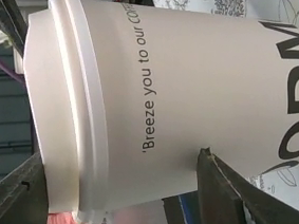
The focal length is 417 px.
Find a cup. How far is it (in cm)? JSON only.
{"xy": [184, 105], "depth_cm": 13.9}
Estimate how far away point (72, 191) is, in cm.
13.7
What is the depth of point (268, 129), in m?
0.154
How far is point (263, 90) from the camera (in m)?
0.152
